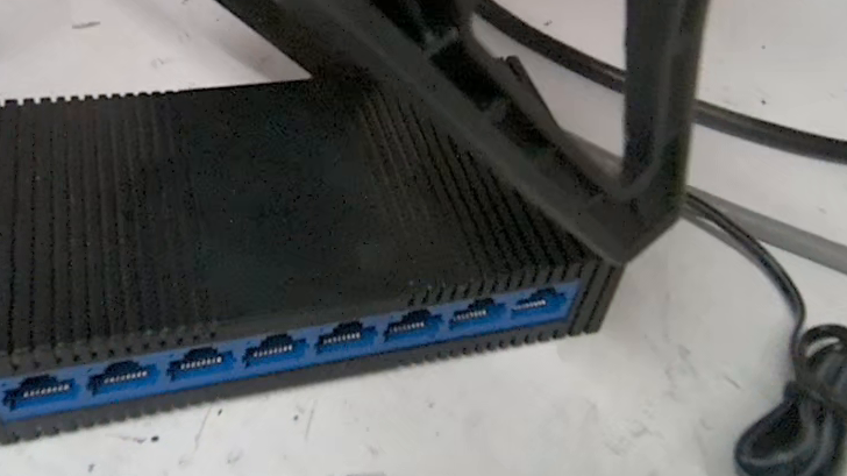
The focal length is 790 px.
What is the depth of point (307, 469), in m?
0.156
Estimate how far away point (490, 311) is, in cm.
16.9
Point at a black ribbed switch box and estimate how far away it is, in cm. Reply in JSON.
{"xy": [182, 248], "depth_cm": 15.6}
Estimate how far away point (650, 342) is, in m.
0.186
